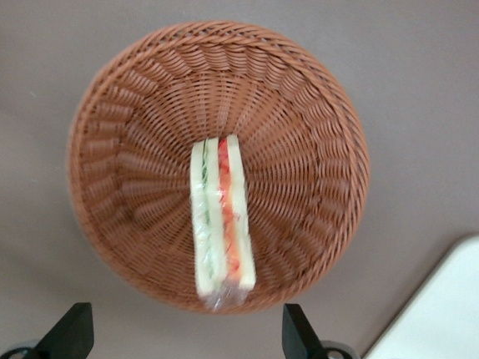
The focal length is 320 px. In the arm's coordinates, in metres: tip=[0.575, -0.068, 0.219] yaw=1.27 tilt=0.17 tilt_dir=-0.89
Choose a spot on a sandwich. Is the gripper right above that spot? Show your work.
Sandwich: at (222, 224)
Where the gripper would land: (212, 221)
Gap right in the picture ≈ 0.009 m
Gap up in the picture ≈ -0.002 m
Picture right, in the arm's axes = (cos(yaw), sin(yaw)) = (cos(1.27), sin(1.27)) = (0.296, 0.955)
Picture up, in the arm's axes = (-sin(yaw), cos(yaw)) = (-0.955, 0.296)
Move = gap right × picture right + gap up × picture up = 0.009 × (0.296, 0.955) + (-0.002) × (-0.955, 0.296) = (0.005, 0.008) m
Target = tip + move = (0.575, -0.068) + (0.005, 0.008) = (0.580, -0.060) m
Length of the move = √(0.005² + 0.008²) = 0.009 m
Lined up (within 0.02 m)? 0.009 < 0.02, so yes
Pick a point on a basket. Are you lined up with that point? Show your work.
Basket: at (113, 167)
Where the gripper would land: (212, 221)
Gap right in the picture ≈ -0.116 m
Gap up in the picture ≈ 0.032 m
Picture right, in the arm's axes = (cos(yaw), sin(yaw)) = (cos(1.27), sin(1.27)) = (0.296, 0.955)
Picture up, in the arm's axes = (-sin(yaw), cos(yaw)) = (-0.955, 0.296)
Move = gap right × picture right + gap up × picture up = -0.116 × (0.296, 0.955) + 0.032 × (-0.955, 0.296) = (-0.065, -0.101) m
Target = tip + move = (0.575, -0.068) + (-0.065, -0.101) = (0.510, -0.169) m
Length of the move = √((-0.065)² + (-0.101)²) = 0.120 m
Lined up (within 0.02 m)? 0.120 ≥ 0.02, so no
